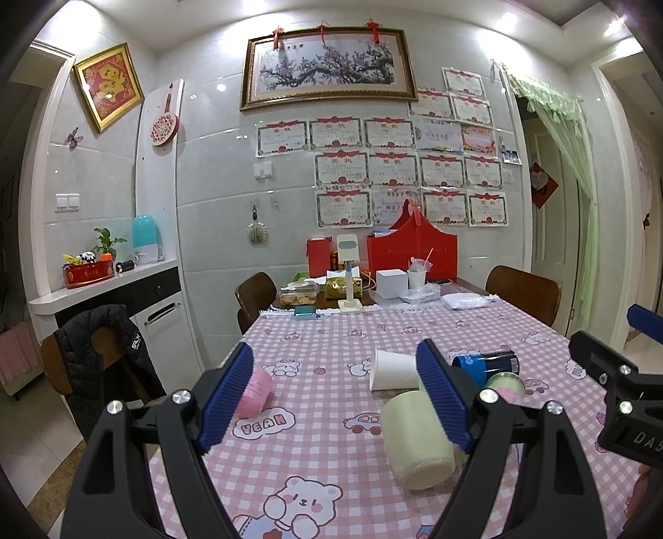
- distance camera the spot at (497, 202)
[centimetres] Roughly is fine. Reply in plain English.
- The camera is separated from the spot at (497, 202) by 121 centimetres.
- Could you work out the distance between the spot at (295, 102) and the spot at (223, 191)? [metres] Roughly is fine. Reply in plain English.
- As the crow flies, the spot at (295, 102) to the spot at (223, 191) is 0.62 metres.
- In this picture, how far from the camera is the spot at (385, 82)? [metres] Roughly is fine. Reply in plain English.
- The spot at (385, 82) lies at roughly 1.07 metres from the camera.
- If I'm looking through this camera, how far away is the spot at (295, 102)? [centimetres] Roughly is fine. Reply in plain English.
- Measured from the camera, the spot at (295, 102) is 112 centimetres away.
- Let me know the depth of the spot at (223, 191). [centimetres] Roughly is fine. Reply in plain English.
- Looking through the camera, the spot at (223, 191) is about 124 centimetres away.
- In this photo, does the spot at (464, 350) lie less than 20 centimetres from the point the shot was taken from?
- No.
